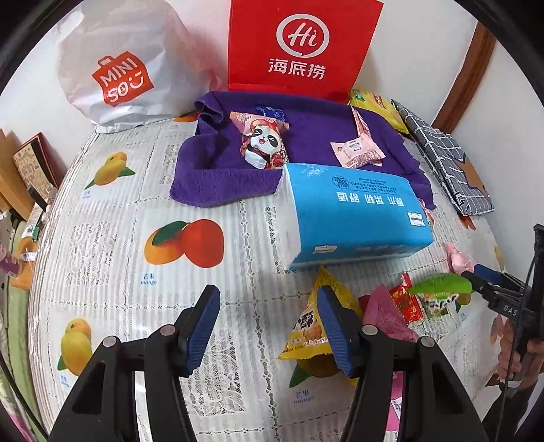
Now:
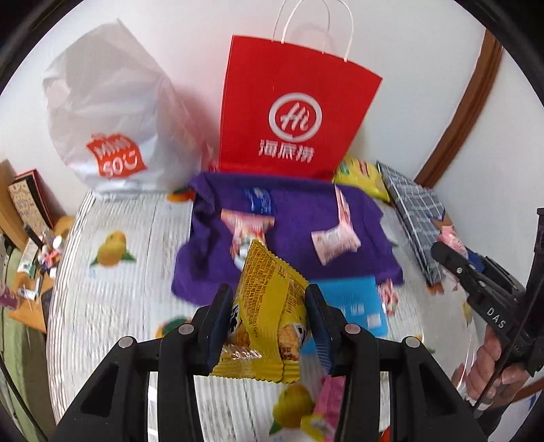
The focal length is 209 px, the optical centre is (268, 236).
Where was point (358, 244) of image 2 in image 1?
[382, 155]
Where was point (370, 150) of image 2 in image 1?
[383, 89]
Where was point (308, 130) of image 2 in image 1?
[317, 48]
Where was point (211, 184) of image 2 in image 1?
[220, 101]
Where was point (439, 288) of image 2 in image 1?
[470, 224]
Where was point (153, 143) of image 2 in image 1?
[159, 59]
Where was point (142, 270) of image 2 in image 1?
[140, 182]
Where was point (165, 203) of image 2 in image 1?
[171, 124]
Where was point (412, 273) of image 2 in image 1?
[442, 201]
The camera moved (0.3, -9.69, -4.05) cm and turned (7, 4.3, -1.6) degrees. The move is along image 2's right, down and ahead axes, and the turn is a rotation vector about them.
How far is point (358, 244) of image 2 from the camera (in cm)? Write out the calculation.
Same point in image 1: (382, 155)
Lens distortion: too large to triangulate
Depth ~ 33.8 cm
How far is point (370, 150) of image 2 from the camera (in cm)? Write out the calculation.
Same point in image 1: (383, 89)
Lens distortion: too large to triangulate
Depth ~ 49.9 cm
